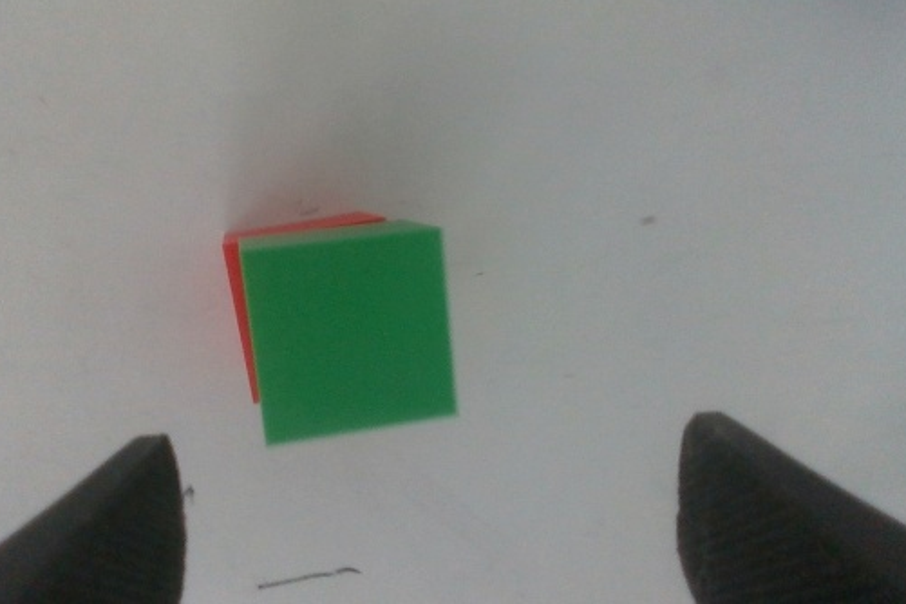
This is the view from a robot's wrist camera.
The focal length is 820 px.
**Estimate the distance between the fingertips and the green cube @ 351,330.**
0.067 metres.

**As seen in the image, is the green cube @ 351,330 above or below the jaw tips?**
Above.

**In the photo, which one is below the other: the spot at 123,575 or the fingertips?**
The spot at 123,575.

